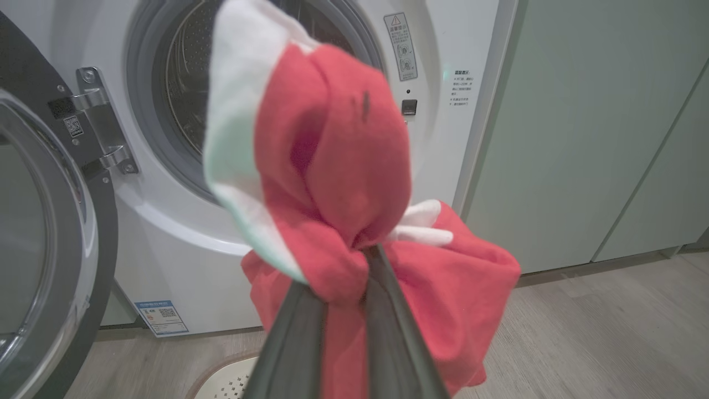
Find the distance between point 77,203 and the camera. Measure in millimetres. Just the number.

232

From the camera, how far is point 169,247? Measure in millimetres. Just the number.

450

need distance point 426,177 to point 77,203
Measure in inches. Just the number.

16.8

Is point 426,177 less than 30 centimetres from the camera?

No.

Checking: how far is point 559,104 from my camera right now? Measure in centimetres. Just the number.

42.3

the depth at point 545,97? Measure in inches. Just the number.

16.2

